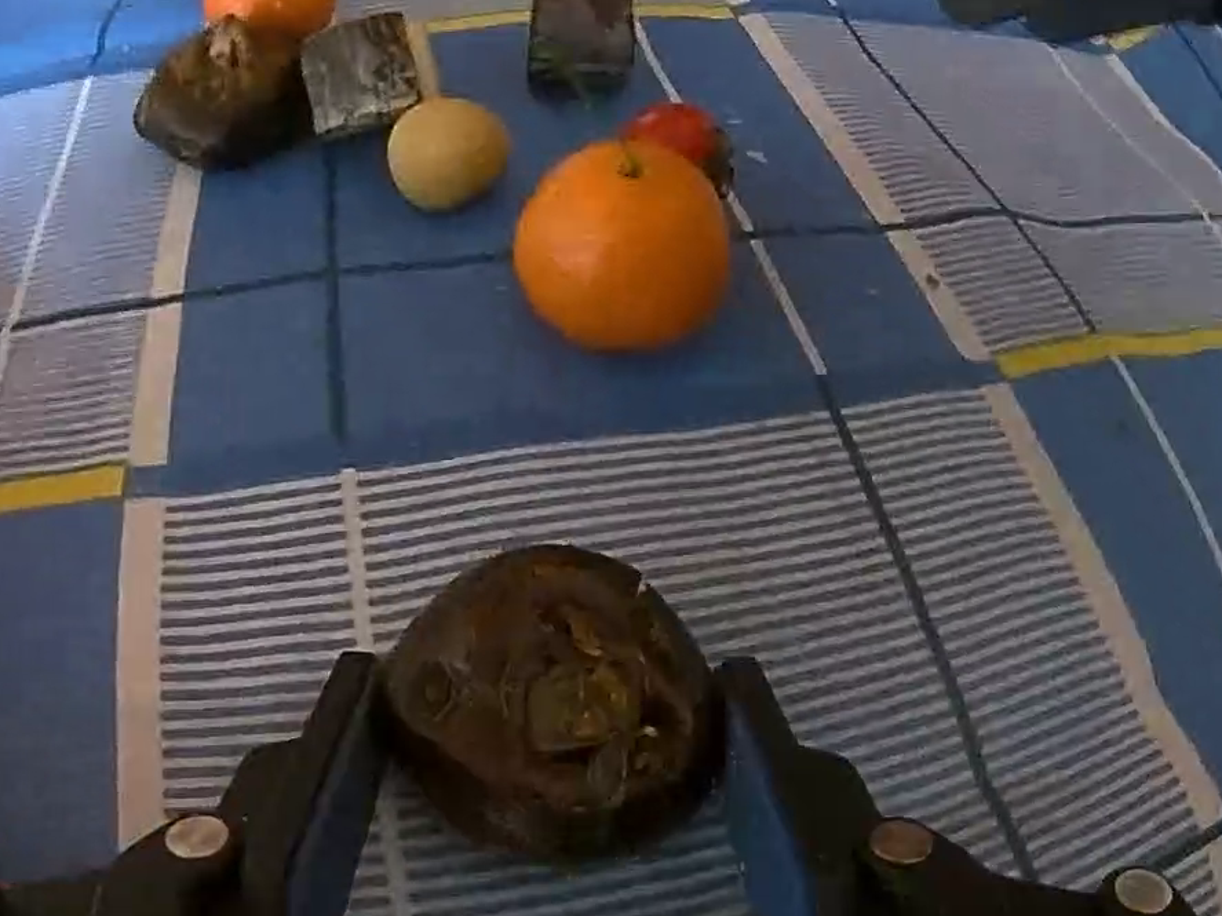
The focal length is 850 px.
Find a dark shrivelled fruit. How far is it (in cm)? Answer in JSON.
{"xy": [551, 700], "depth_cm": 10.0}
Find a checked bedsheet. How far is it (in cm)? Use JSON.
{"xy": [1032, 540], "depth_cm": 14.4}
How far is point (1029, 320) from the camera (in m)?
0.178
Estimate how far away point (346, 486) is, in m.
0.146
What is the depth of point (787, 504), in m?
0.148
